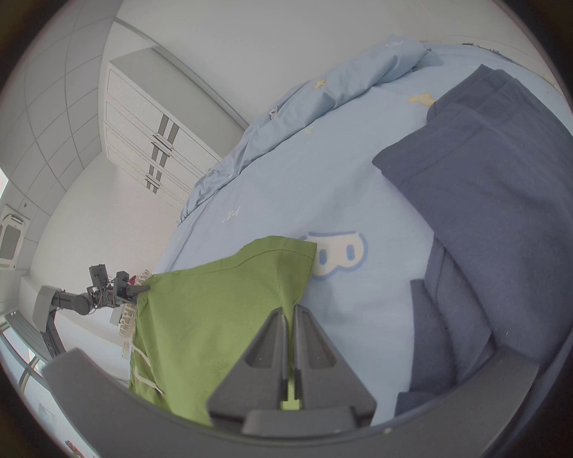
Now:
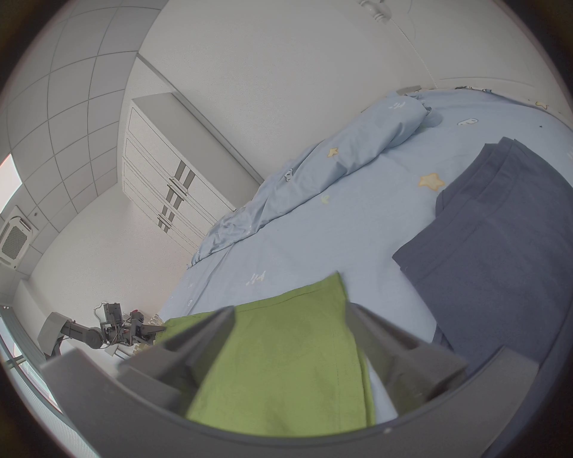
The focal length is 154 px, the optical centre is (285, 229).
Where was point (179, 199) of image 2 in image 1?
[165, 155]
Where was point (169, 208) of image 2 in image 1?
[156, 167]
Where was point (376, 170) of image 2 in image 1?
[365, 99]
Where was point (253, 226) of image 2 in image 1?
[235, 169]
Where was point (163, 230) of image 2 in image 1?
[152, 191]
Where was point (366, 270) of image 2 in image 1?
[341, 182]
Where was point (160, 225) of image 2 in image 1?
[149, 187]
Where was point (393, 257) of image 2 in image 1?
[373, 161]
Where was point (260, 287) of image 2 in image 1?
[233, 221]
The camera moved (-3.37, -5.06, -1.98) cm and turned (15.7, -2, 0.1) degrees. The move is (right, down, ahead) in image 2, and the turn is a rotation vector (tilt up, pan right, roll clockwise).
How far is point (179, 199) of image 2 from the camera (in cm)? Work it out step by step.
In image 1: (165, 155)
Lens distortion: too large to triangulate
Depth by eye ≈ 140.7 cm
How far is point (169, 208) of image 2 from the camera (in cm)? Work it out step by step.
In image 1: (156, 167)
Lens distortion: too large to triangulate
Depth by eye ≈ 156.5 cm
